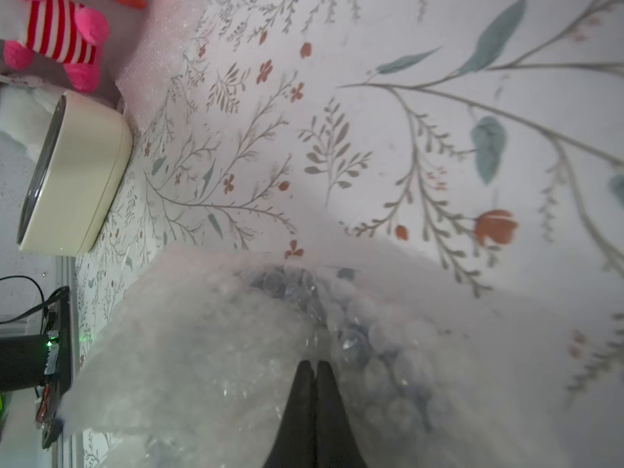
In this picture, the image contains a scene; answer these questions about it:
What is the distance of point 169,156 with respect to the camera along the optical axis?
269 millimetres

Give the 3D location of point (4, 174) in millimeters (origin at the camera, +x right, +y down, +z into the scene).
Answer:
(-562, -101, 479)

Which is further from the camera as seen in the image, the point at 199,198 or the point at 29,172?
the point at 29,172

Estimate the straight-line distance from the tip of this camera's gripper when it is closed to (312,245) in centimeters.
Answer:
5.7

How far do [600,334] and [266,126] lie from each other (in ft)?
0.577

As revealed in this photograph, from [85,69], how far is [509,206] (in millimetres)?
564

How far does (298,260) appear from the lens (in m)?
0.137

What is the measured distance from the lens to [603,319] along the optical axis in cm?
6.8

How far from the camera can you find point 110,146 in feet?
1.072

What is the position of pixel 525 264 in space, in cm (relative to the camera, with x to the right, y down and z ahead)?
(6.5, 0.9, 8.0)

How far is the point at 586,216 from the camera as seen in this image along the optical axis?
0.073 m

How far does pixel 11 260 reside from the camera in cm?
55.6

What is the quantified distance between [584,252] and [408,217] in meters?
0.050

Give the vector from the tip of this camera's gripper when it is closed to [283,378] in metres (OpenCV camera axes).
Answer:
(-0.013, 0.006, 0.013)

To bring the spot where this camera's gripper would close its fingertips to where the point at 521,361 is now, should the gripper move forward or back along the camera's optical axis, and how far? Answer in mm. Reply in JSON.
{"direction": "back", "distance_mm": 20}

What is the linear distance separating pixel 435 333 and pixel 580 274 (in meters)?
0.043

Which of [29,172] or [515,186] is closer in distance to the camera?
[515,186]

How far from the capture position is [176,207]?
238 mm

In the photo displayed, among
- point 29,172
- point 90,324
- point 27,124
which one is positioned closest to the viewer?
point 90,324

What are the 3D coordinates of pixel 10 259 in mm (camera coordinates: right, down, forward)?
(-633, 49, 554)

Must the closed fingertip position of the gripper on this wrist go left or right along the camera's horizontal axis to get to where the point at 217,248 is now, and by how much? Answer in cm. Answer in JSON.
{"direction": "left", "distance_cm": 6.8}

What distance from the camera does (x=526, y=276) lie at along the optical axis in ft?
0.259

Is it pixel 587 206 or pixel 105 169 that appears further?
pixel 105 169

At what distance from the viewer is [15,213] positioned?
1.696 ft

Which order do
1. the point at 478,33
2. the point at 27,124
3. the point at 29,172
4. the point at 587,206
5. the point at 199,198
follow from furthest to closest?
the point at 29,172 > the point at 27,124 > the point at 199,198 > the point at 478,33 > the point at 587,206

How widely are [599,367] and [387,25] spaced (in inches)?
5.75

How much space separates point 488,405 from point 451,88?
0.343 feet
